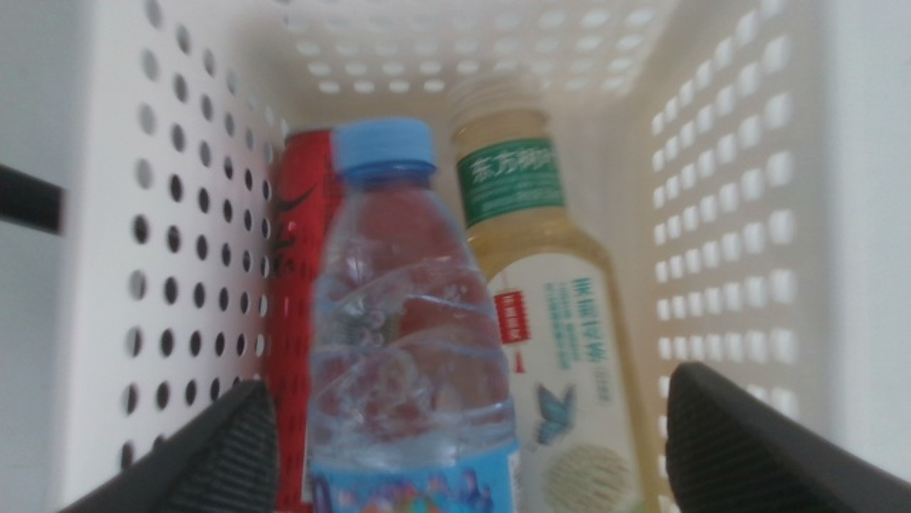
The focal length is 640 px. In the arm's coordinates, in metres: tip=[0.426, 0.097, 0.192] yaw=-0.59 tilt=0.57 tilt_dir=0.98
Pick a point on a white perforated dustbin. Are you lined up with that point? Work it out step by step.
White perforated dustbin: at (713, 214)
Spot straight below the gripper: (473, 413)
Offset right in the picture ≈ 0.087 m
Offset up in the picture ≈ 0.064 m
Picture right, in the arm's axes = (cos(yaw), sin(yaw)) = (cos(-0.59), sin(-0.59)) = (0.831, -0.556)
Picture up, in the arm's axes = (-sin(yaw), cos(yaw)) = (0.556, 0.831)
Move = offset right · picture right + offset up · picture up = 0.087 · (0.831, -0.556) + 0.064 · (0.556, 0.831) = (0.108, 0.005) m
Goal = tip + move = (0.426, 0.097) + (0.108, 0.005) = (0.534, 0.102) m
Length of the move = √(0.108² + 0.005²) = 0.108 m
Lined up (within 0.02 m)? 0.108 ≥ 0.02, so no
